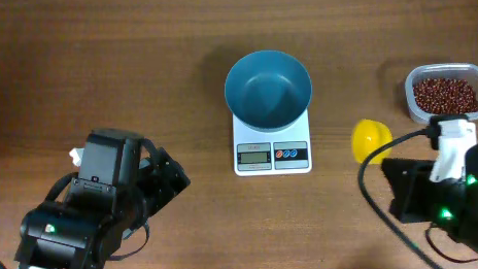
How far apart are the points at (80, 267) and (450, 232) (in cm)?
38.3
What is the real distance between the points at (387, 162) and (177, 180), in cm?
28.4
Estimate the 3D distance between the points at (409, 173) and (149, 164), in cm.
32.7
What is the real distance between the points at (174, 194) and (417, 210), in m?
0.306
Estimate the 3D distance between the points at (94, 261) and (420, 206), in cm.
36.2
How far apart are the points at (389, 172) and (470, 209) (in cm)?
16.2
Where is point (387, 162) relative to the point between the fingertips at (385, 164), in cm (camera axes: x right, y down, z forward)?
0.0, -0.4, -1.1
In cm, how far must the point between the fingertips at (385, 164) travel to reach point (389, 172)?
1.9
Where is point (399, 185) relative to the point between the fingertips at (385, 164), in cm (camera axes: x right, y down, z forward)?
0.9, 2.4, -3.2
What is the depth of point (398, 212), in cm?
54.7
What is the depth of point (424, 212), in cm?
54.5
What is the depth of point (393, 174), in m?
0.623
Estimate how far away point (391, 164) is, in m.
0.621
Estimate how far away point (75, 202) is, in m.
0.505
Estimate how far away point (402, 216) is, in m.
0.542
